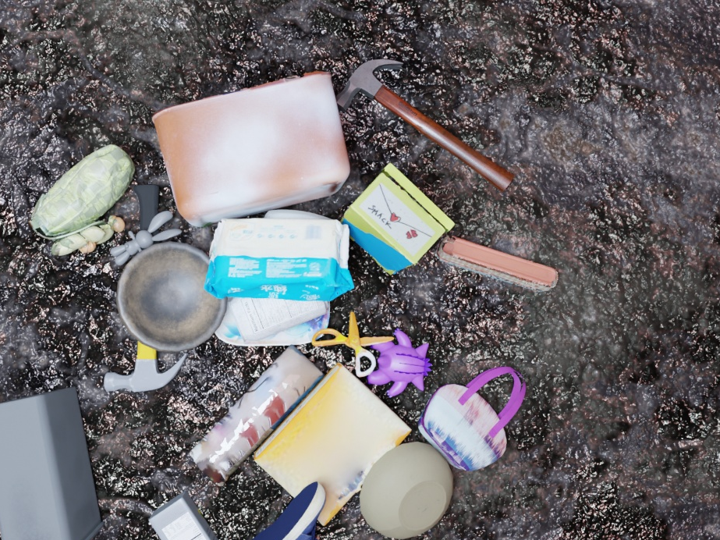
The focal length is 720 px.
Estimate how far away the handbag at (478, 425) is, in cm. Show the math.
Edge pixels: (421, 416), (513, 416)
True size across the view ≈ 14.2 cm
Size in the image = 513 - 421 = 92 px
Depth = focal length * true size / size in the image = 720 * 14.2 / 92 = 111.1 cm
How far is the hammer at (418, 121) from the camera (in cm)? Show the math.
Edge pixels: (343, 89), (513, 176)
True size across the view ≈ 30.1 cm
Size in the image = sqrt((513 - 343)^2 + (176 - 89)^2) = 191 px
Depth = focal length * true size / size in the image = 720 * 30.1 / 191 = 113.5 cm
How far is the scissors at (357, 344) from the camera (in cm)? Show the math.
Edge pixels: (317, 331), (375, 369)
True size across the view ≈ 10.4 cm
Size in the image = sqrt((375 - 317)^2 + (369 - 331)^2) = 69 px
Depth = focal length * true size / size in the image = 720 * 10.4 / 69 = 108.5 cm
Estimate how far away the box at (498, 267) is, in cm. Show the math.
Edge pixels: (440, 246), (556, 283)
True size across the view ≈ 18.7 cm
Size in the image = sqrt((556 - 440)^2 + (283 - 246)^2) = 122 px
Depth = focal length * true size / size in the image = 720 * 18.7 / 122 = 110.4 cm
